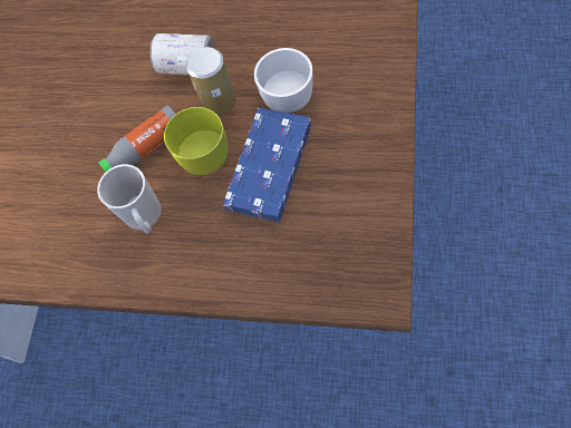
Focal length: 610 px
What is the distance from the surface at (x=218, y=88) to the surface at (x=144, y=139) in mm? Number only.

161

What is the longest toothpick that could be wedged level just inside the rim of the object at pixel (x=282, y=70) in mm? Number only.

96

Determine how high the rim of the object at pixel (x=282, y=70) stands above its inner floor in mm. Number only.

55

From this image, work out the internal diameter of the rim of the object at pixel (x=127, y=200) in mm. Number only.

73

